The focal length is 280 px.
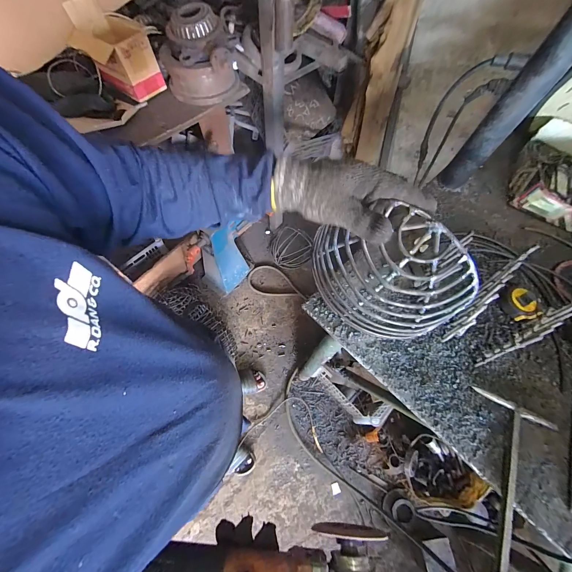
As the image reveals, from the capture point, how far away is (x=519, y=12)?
28.45 inches

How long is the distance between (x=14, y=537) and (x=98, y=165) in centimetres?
25.7

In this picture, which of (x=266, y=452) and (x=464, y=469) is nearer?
(x=464, y=469)

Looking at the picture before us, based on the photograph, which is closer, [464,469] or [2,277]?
[2,277]

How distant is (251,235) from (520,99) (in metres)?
1.329

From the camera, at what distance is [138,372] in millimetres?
220

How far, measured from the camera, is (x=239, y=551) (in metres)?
0.312

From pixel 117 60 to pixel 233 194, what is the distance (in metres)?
0.814

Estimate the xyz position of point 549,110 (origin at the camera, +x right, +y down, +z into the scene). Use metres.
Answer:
(0.555, -0.369, 0.589)

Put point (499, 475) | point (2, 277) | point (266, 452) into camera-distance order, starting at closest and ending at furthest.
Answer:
1. point (2, 277)
2. point (499, 475)
3. point (266, 452)

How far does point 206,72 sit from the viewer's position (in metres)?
0.823

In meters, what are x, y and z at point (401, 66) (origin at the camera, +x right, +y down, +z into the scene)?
(0.351, -0.665, 0.846)

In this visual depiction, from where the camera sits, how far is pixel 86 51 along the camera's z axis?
31.07 inches

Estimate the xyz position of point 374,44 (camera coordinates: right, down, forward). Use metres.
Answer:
(0.271, -0.738, 0.852)

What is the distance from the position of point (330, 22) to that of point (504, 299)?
104.4cm

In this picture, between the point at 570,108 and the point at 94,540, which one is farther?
the point at 570,108

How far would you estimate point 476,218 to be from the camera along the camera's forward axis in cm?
56.8

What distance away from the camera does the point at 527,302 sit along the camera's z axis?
0.458m

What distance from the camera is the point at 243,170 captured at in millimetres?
308

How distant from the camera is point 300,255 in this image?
1507 millimetres

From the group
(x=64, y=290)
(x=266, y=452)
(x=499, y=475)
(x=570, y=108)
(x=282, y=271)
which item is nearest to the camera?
(x=64, y=290)

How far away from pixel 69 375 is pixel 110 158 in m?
0.187

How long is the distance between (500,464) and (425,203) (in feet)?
1.212
